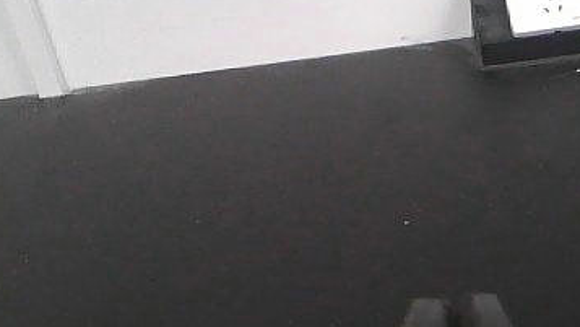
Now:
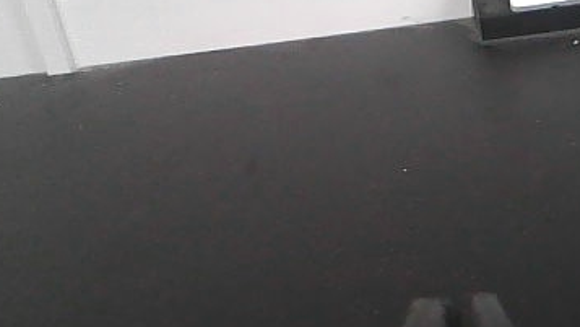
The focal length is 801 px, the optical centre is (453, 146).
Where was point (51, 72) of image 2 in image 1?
[42, 94]
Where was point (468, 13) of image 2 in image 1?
[468, 34]
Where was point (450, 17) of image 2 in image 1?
[450, 37]
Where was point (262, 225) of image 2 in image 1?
[258, 283]
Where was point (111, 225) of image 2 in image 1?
[103, 279]
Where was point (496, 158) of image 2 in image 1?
[497, 208]
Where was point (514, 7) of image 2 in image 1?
[515, 32]
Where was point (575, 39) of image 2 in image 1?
[578, 67]
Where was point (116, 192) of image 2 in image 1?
[108, 240]
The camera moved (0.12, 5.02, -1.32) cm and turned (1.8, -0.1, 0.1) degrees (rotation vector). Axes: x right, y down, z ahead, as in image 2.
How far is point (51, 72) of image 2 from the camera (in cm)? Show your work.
Same point in image 1: (42, 94)
Lens distortion: small
With the camera's turn undone = (42, 94) rotated by (-1.8, 0.1, -0.1) degrees = (44, 120)
Parallax in y = 120 - 72 = 48 px
Pixels from centre = 120 - 146 = -26 px
Depth = (focal length · move down - pixels from centre · move ahead) / parallax = (801 · 5.02 - (-26) · (-1.32)) / 48 = (4021.02 - 34.32) / 48 = 3986.7 / 48 = 83.1 cm
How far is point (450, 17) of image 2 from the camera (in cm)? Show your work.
Same point in image 1: (450, 37)
Lens distortion: small
With the camera's turn undone = (450, 37) rotated by (-1.8, 0.1, -0.1) degrees = (451, 63)
Parallax in y = 63 - 17 = 46 px
Pixels from centre = 63 - 146 = -83 px
Depth = (focal length · move down - pixels from centre · move ahead) / parallax = (801 · 5.02 - (-83) · (-1.32)) / 46 = (4021.02 - 109.56) / 46 = 3911.46 / 46 = 85.0 cm
